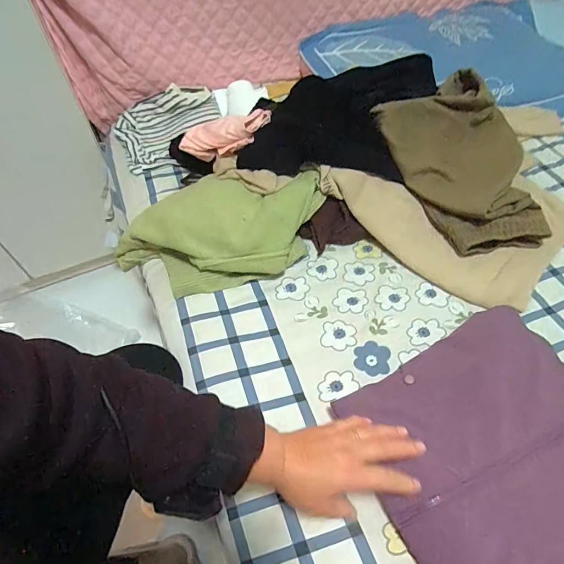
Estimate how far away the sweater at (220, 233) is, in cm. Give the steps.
Edge pixels: (115, 257), (325, 198)
Physical size: about 40.8 cm
Size in the image = sqrt((325 - 115)^2 + (257 - 198)^2) = 218 px
Focal length: about 390 px
Distance = focal length * physical size / size in the image = 390 * 40.8 / 218 = 73.0 cm
